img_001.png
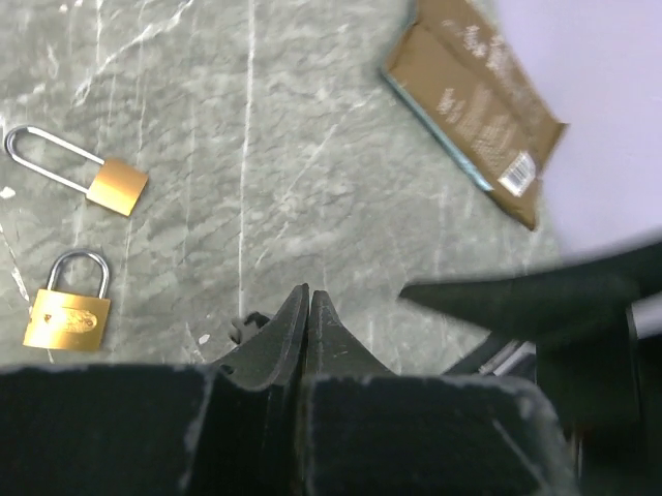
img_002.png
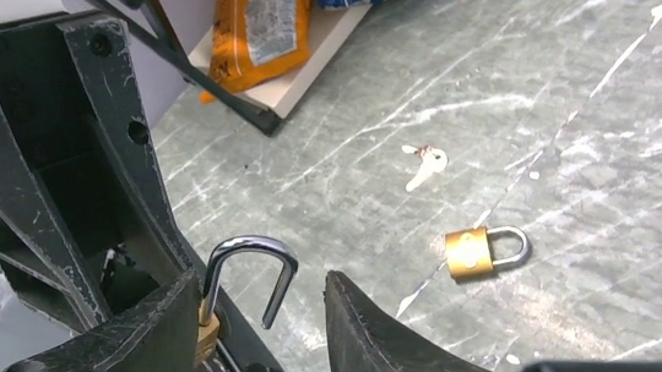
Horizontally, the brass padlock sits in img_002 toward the right.
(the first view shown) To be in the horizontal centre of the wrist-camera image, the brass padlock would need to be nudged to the right.
